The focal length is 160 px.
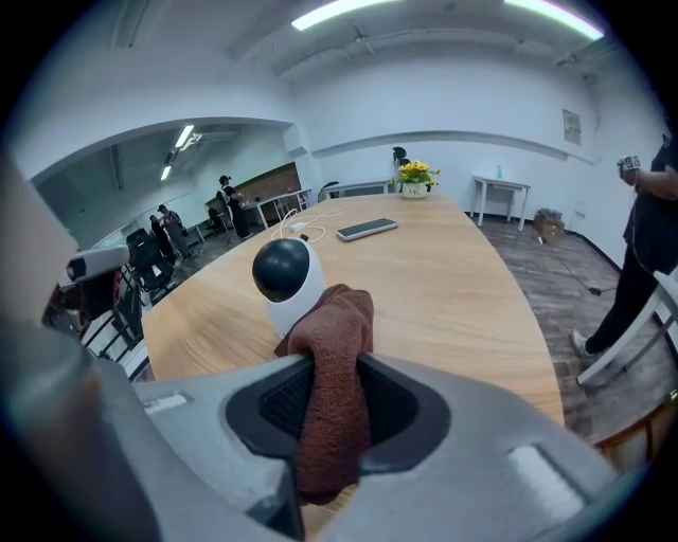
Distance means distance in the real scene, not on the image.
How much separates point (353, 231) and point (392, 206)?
326mm

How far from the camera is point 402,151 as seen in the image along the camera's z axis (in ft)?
6.00

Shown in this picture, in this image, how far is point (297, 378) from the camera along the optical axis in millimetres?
74

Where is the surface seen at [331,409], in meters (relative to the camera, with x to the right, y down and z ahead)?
(-0.006, 0.075, 0.072)

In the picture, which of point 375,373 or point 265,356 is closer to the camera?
point 375,373

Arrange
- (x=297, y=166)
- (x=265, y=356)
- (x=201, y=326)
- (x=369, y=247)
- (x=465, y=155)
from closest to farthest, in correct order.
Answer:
(x=265, y=356) < (x=201, y=326) < (x=369, y=247) < (x=465, y=155) < (x=297, y=166)

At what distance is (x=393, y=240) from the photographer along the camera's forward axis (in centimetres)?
34.5

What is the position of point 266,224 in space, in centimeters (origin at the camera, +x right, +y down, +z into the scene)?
(-183.2, -117.0, 363.2)

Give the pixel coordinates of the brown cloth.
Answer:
(337, 350)

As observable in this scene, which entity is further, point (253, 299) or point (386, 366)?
point (253, 299)

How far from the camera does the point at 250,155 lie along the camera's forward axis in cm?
318.4

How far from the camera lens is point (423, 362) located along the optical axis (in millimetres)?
128

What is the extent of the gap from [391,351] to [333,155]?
353.8 cm

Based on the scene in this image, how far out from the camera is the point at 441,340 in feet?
0.46

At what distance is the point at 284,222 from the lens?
73.2 cm

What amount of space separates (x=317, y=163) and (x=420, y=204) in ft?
10.57

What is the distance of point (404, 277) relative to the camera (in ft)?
0.77

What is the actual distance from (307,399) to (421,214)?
556mm
